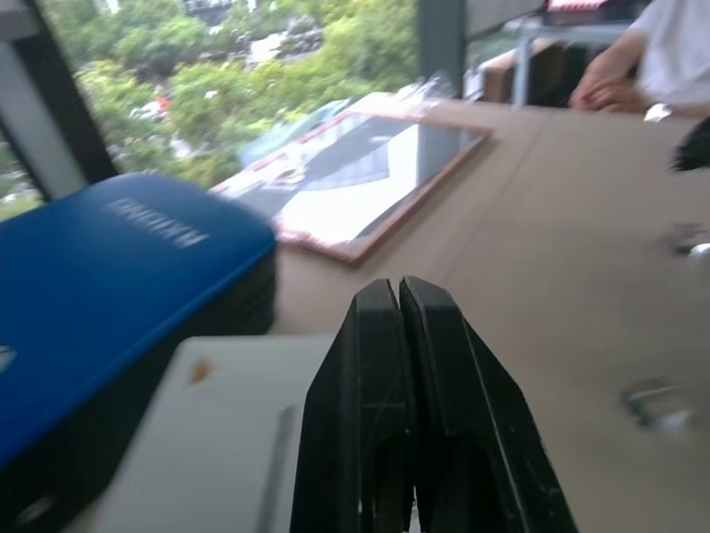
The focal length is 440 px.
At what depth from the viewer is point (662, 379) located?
0.985 ft

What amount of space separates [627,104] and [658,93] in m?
0.178

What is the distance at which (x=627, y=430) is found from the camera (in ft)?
0.893

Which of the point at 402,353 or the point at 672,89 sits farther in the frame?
the point at 672,89

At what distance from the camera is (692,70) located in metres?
0.921

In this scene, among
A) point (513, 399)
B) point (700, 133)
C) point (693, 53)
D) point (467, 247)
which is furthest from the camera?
point (693, 53)

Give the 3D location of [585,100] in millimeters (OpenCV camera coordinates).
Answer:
(477, -344, 888)

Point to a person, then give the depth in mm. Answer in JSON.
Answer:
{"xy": [653, 50], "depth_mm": 950}

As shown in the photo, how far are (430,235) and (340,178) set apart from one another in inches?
6.34

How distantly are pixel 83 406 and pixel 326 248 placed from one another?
25.1cm

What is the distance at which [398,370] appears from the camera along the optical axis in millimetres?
65

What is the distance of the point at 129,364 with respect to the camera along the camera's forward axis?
0.254m

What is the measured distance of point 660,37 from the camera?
0.938 meters

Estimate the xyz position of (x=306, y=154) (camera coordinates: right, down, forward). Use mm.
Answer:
(-68, -160, 620)

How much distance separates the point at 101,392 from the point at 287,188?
0.351 m

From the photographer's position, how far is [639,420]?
27.7cm

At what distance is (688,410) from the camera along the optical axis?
0.281 meters

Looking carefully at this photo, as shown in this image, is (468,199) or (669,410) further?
(468,199)
